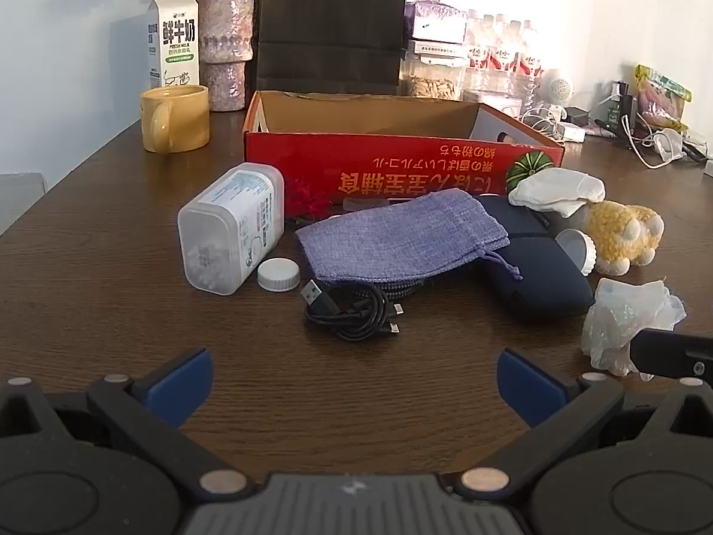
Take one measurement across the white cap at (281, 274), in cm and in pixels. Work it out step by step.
True size: about 2.9 cm
Edges: (257, 274), (300, 274)
Size in the image = 300 - 257 = 43 px
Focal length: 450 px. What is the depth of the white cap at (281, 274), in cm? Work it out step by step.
Distance from the camera = focal length * true size / size in the image = 450 * 2.9 / 43 = 30.3 cm
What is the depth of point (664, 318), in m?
0.21
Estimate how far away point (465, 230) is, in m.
0.32
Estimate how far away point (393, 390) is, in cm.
22.7
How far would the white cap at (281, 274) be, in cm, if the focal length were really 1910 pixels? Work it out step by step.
Distance from the camera = focal length * true size / size in the image = 1910 * 2.9 / 43 = 128.8 cm
